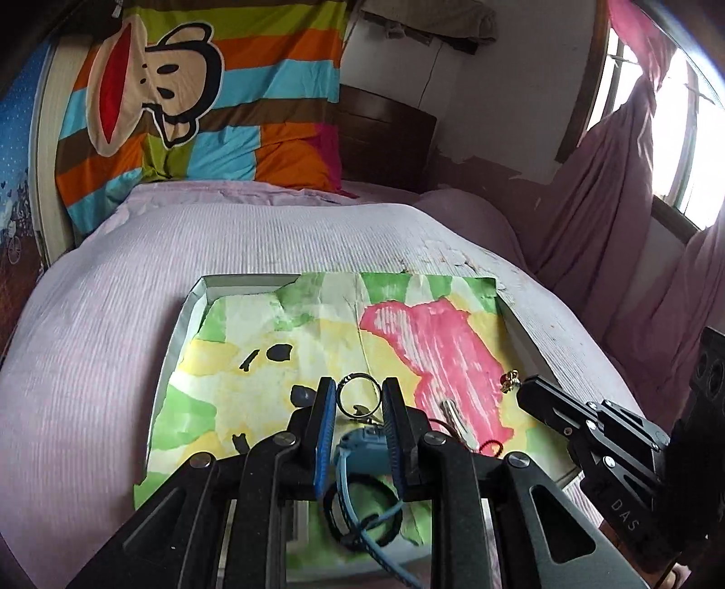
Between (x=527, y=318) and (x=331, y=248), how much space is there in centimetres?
28.5

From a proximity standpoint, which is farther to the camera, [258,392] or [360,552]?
[258,392]

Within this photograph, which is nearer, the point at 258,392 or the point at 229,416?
the point at 229,416

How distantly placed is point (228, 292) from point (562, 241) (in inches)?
39.93

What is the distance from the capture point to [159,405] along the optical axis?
0.14 metres

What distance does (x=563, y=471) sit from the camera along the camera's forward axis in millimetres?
178

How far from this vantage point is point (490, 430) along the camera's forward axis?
0.706 ft

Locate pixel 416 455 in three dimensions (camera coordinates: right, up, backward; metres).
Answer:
(0.017, -0.040, -0.071)

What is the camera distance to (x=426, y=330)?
28.1 cm

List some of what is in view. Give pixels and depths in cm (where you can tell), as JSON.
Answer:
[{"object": "silver clip", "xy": [453, 415], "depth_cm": 22.0}, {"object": "purple curtain", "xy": [603, 190]}, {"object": "metal ring", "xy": [358, 393]}, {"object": "blue watch", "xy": [363, 451], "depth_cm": 15.0}, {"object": "black band", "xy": [363, 510]}, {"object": "striped monkey-print cloth", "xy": [181, 104]}]

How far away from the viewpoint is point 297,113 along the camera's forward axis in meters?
0.96

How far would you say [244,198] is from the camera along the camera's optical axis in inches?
31.16

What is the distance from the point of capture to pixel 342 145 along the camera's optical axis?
1.26 metres

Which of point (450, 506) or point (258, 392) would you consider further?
point (258, 392)

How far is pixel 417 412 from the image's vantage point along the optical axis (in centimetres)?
9.1

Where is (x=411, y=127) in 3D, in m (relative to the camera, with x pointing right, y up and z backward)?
(0.304, 1.070, -1.307)

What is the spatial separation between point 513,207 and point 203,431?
1.24 m

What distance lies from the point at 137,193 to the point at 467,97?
166.7 cm
